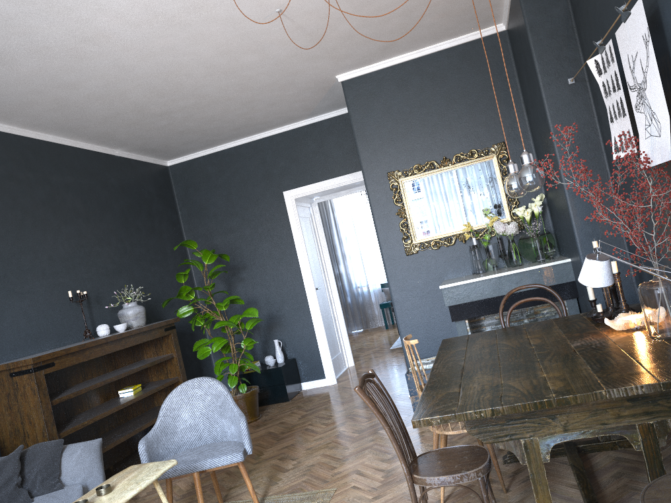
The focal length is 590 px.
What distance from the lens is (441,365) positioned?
2.83 m

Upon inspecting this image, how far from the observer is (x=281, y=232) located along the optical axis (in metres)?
6.78

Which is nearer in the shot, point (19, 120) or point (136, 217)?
point (19, 120)

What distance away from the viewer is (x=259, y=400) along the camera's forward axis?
635cm

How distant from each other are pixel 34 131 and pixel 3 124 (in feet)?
1.05

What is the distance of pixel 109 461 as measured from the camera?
193 inches

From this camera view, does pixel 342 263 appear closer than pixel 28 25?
No

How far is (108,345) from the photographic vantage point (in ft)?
15.2

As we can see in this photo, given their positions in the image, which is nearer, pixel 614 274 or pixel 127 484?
pixel 127 484

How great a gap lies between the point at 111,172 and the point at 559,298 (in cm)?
448

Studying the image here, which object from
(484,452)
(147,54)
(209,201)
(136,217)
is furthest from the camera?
(209,201)

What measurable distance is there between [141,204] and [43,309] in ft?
6.52

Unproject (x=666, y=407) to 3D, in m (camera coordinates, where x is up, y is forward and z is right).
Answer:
(-0.53, 1.99, 1.13)

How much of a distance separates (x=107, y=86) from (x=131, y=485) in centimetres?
300

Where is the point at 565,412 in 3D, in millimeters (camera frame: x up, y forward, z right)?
(-573, 2071, 817)

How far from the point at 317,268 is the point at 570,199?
3.86 metres

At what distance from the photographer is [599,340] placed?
2583 mm

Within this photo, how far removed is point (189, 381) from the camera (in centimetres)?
371

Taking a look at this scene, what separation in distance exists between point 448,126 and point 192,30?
2377 millimetres

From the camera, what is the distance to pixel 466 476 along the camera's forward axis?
2287mm

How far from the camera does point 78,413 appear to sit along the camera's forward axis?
468cm

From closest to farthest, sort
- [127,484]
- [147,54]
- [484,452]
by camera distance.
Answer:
1. [484,452]
2. [127,484]
3. [147,54]

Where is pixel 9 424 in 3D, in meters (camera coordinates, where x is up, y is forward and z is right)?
(-1.17, 3.92, -2.19)
